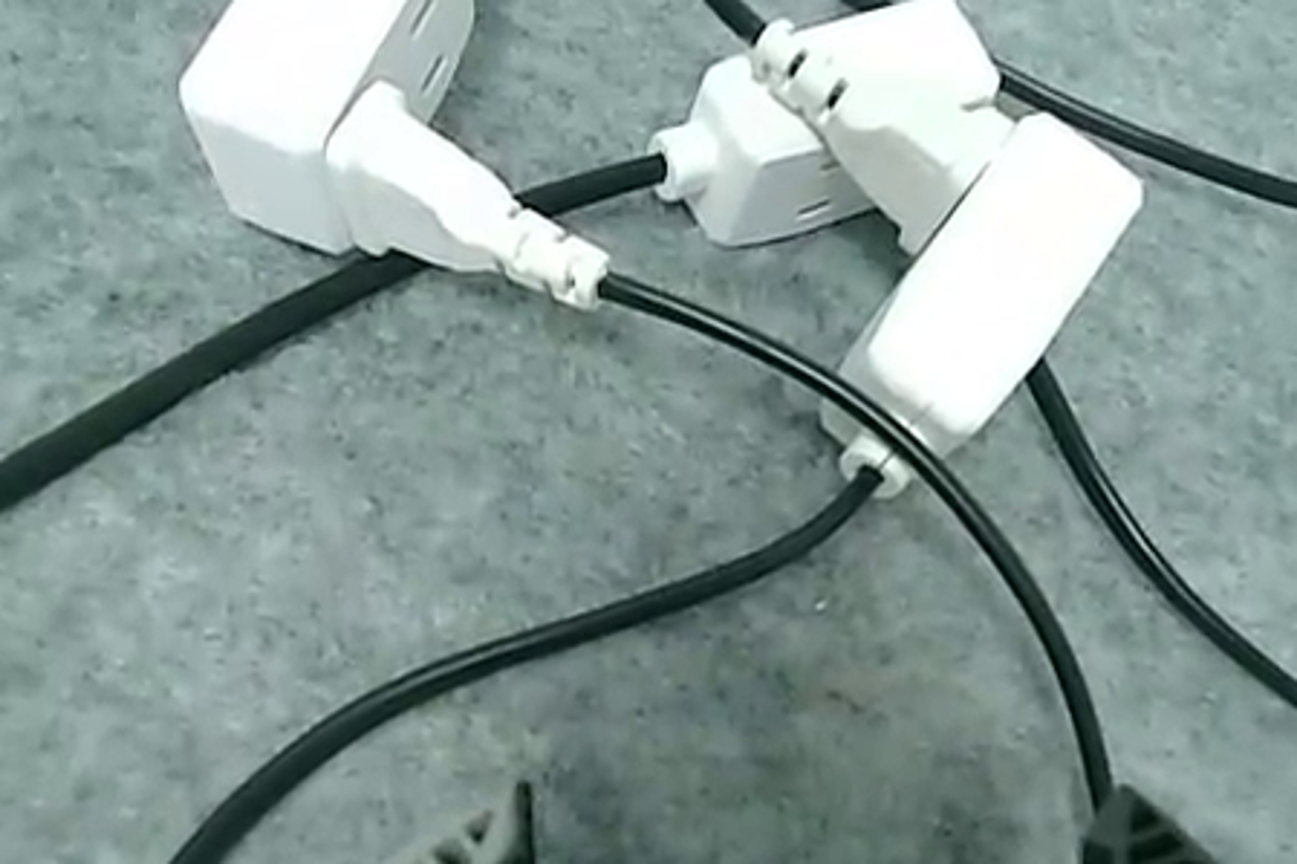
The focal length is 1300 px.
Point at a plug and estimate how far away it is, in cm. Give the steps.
Location: (440, 192)
Edge pixels: (333, 133), (531, 288)
Span in pixels = sqrt((531 - 333)^2 + (288 - 133)^2) = 251 px
Actual span: about 3.2 cm
Distance from the camera = focal length * actual span / span in pixels = 1300 * 3.2 / 251 = 16.6 cm
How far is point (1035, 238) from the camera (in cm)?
17.8
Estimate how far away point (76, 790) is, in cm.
15.4
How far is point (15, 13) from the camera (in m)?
0.200
